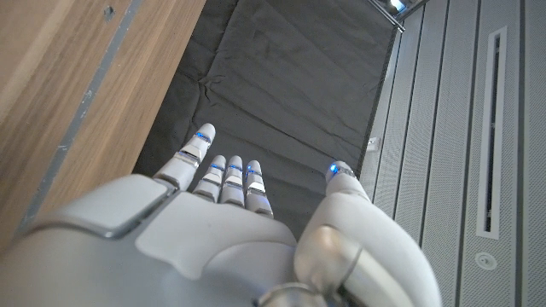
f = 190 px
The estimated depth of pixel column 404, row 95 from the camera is 161 centimeters.
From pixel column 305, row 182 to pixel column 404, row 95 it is 142 centimeters.
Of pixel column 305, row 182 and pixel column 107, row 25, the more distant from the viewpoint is pixel column 305, row 182.
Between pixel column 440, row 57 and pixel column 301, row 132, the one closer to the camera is pixel column 301, row 132.
